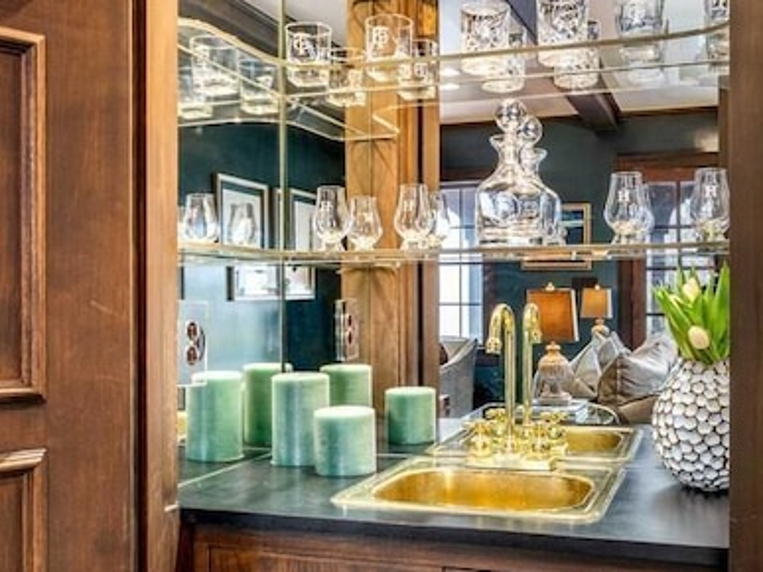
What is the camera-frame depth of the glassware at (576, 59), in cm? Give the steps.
Edge pixels: (587, 20), (587, 95)
Physical span across the line of sight ≈ 16.2 cm
Span in pixels = 95 − 20 = 75 px
Focal length ≈ 940 px
Distance from the camera = focal length × physical span / span in pixels = 940 × 16.2 / 75 = 203.0 cm
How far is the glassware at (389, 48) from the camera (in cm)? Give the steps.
Edge pixels: (390, 13), (389, 84)
Physical span across the line of sight ≈ 16.6 cm
Span in pixels = √((390 − 389)² + (84 − 13)²) = 71 px
Distance from the camera = focal length × physical span / span in pixels = 940 × 16.6 / 71 = 219.8 cm
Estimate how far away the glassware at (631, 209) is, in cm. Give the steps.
Edge pixels: (620, 171), (633, 247)
Physical span across the line of sight ≈ 15.8 cm
Span in pixels = √((633 − 620)² + (247 − 171)²) = 77 px
Distance from the camera = focal length × physical span / span in pixels = 940 × 15.8 / 77 = 192.9 cm
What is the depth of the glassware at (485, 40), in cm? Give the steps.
Edge pixels: (485, 0), (485, 79)
Physical span across the line of sight ≈ 17.3 cm
Span in pixels = 79 − 0 = 79 px
Distance from the camera = focal length × physical span / span in pixels = 940 × 17.3 / 79 = 205.8 cm
